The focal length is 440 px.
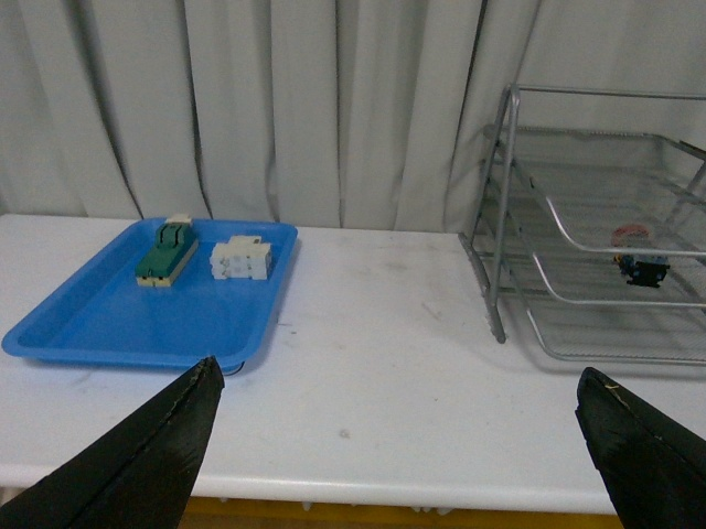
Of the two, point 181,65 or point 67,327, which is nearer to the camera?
point 67,327

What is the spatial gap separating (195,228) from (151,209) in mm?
96

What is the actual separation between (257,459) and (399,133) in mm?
488

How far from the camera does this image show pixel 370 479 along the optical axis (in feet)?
1.175

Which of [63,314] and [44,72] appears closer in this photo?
[63,314]

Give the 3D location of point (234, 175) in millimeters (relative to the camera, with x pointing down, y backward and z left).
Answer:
(-150, -691, 186)

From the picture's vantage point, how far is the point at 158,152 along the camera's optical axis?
26.57 inches

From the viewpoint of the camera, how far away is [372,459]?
374 millimetres

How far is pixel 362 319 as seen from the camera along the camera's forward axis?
545 millimetres

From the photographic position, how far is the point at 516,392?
1.460 ft

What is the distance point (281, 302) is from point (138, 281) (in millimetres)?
197

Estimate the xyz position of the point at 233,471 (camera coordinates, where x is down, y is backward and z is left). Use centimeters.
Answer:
(16.4, -35.9, 9.8)

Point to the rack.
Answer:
[519, 259]

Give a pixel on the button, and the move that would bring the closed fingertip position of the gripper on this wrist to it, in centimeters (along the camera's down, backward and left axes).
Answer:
(643,270), offset (-2.2, -44.4, -35.4)

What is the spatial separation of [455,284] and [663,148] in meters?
0.377

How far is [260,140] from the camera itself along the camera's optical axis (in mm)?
652

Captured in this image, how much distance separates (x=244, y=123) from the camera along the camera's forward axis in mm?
644

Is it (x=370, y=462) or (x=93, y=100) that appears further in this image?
(x=93, y=100)

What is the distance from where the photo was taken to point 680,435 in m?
0.076
